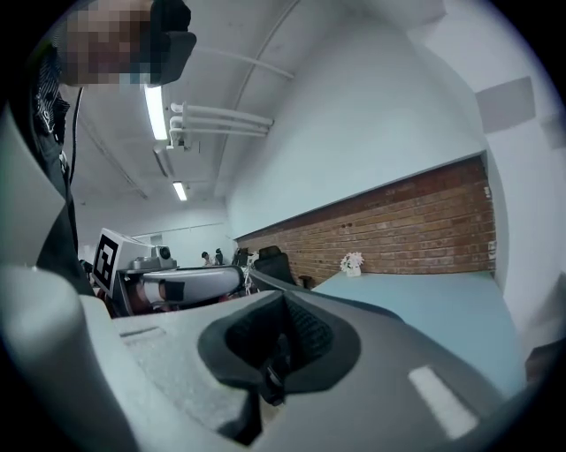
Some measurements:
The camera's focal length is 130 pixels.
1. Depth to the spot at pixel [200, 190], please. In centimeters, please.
Approximately 398.2 cm.
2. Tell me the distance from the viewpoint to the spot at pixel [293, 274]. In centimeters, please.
Approximately 204.6 cm.
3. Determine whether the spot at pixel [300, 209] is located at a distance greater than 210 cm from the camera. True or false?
False.
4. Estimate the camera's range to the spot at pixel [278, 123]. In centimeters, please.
Approximately 154.1 cm.
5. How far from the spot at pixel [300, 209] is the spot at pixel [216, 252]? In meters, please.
Approximately 4.066 m.
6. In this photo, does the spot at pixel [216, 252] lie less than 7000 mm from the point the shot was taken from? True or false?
True.
